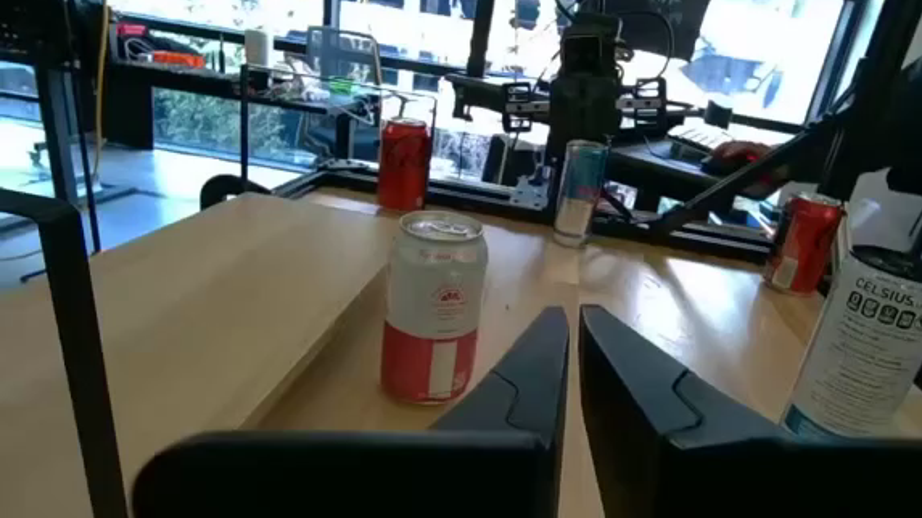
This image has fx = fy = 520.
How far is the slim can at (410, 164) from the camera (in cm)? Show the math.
Actual size ≈ 6.3 cm
Endpoints: (381, 162), (429, 166)
Apparent size = √((429 - 381)² + (166 - 162)²) = 48 px
Distance = focal length · actual size / apparent size = 520 · 6.3 / 48 = 68.2 cm
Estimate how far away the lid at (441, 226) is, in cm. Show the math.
Actual size ≈ 5.0 cm
Endpoints: (401, 222), (481, 230)
Apparent size = √((481 - 401)² + (230 - 222)²) = 80 px
Distance = focal length · actual size / apparent size = 520 · 5.0 / 80 = 32.5 cm
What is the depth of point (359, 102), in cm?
231.3
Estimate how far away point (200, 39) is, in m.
3.105
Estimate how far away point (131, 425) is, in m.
0.234
